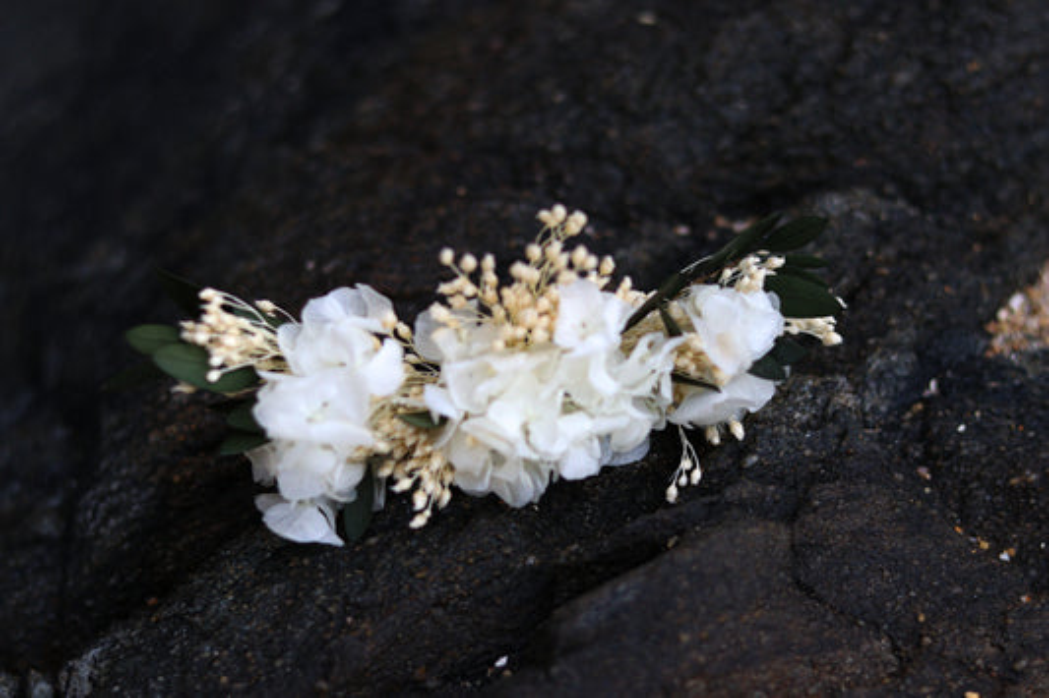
How wide do my fingers need to spread to hold the flower bud cluster at pixel 235,333?
Answer:
about 0.020 m
What depth would a depth sensor at the camera report for the flower bud cluster at pixel 235,333?
Answer:
about 0.298 m
If you stretched a string from the floral hair comb at pixel 493,370 straight to the white hydrangea bloom at pixel 323,409, how long would it be?
Answer:
about 0.035 m
Sanity check: how long is the white hydrangea bloom at pixel 323,409 really?
Answer:
about 0.053 m
Longest visible extent of the floral hair comb?
Answer:
about 0.135 m
What does the white petal at pixel 298,520 measure lengthwise?
Answer:
about 0.019 m
